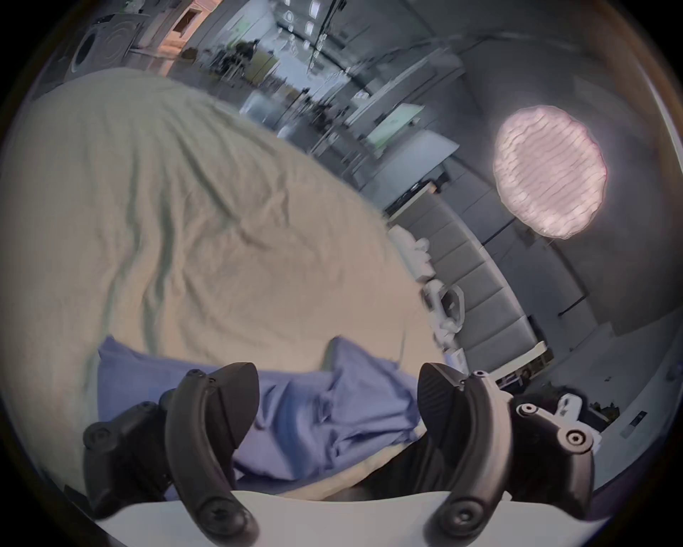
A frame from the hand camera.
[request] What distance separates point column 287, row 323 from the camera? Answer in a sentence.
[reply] Point column 287, row 323 sits about 26.0 centimeters away.
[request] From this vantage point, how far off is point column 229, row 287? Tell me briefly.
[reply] Depth: 22.3 centimeters.
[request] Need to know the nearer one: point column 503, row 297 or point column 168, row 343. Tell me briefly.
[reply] Should be point column 168, row 343.
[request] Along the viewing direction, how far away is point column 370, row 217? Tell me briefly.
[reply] 96.0 centimeters.
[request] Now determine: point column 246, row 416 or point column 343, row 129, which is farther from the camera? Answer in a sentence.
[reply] Point column 343, row 129 sits farther back.
